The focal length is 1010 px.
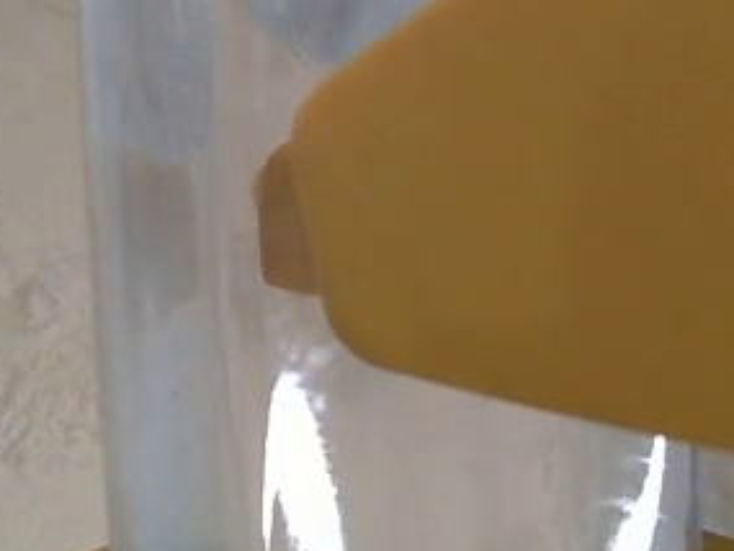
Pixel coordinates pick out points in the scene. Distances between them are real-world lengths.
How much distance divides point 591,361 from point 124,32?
1.54 inches

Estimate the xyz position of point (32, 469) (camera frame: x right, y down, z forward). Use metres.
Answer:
(-0.143, 0.082, 0.440)

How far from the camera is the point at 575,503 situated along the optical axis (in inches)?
2.64

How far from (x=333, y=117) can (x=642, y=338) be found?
2.1 cm

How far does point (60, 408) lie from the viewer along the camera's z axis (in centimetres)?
46.1

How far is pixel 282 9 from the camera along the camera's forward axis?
0.066 m

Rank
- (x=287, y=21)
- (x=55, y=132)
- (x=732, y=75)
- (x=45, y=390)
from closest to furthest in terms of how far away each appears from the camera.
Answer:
1. (x=732, y=75)
2. (x=287, y=21)
3. (x=45, y=390)
4. (x=55, y=132)

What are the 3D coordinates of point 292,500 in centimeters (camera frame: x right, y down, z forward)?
(-0.5, 1.5, 6.7)

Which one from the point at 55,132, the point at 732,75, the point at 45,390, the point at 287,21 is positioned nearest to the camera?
the point at 732,75

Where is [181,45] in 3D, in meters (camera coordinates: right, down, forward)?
(-0.012, -0.016, 0.067)

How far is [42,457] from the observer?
44.6cm

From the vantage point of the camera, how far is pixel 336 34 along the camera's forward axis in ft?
0.211

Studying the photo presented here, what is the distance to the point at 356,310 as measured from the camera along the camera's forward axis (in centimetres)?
5.6

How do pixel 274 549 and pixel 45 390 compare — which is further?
pixel 45 390

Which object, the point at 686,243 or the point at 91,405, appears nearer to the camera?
the point at 686,243

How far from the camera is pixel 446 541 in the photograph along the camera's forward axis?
0.067 meters

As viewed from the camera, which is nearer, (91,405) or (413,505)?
(413,505)

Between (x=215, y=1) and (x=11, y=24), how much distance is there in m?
0.572

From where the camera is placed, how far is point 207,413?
0.219ft

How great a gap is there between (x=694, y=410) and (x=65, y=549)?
419 millimetres

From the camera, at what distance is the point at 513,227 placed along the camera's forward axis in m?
0.049
